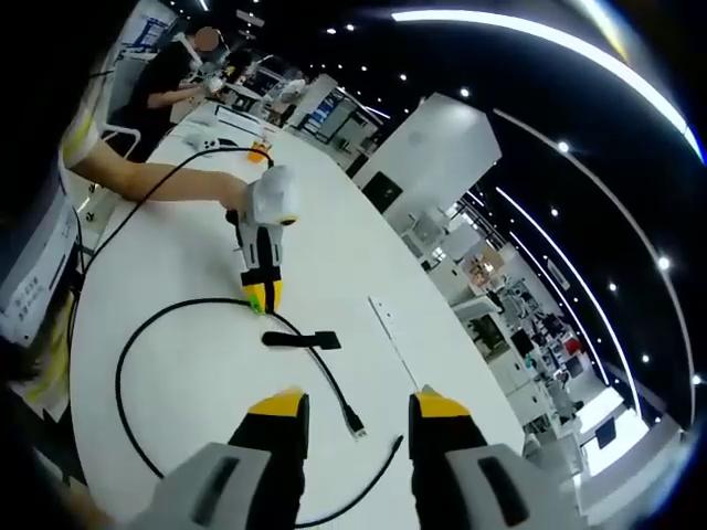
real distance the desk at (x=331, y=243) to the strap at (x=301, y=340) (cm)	37.1
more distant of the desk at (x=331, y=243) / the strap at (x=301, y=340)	desk
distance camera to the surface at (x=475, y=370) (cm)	74.0
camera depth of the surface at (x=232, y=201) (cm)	29.7
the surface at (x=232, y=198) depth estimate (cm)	29.5
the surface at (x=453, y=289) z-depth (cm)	227.1
